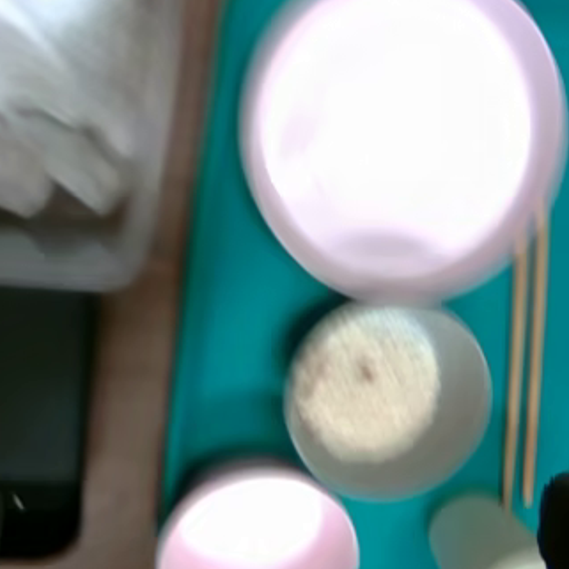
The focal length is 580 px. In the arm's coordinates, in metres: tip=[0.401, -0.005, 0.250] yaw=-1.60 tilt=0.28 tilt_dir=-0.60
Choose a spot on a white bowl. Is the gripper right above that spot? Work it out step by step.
White bowl: at (403, 123)
Spot straight below the gripper: (205, 257)
Gap right in the image ≈ 0.115 m
Gap up in the image ≈ 0.077 m
Image right, in the arm's axes = (cos(yaw), sin(yaw)) = (cos(-1.60), sin(-1.60)) = (-0.029, -1.000)
Image up, in the arm's axes = (-sin(yaw), cos(yaw)) = (1.000, -0.029)
Move = gap right · image right + gap up · image up = 0.115 · (-0.029, -1.000) + 0.077 · (1.000, -0.029) = (0.074, -0.117) m
Target = tip + move = (0.401, -0.005) + (0.074, -0.117) = (0.475, -0.122) m
Length of the move = √(0.074² + (-0.117)²) = 0.138 m
Lined up (within 0.02 m)? 0.138 ≥ 0.02, so no
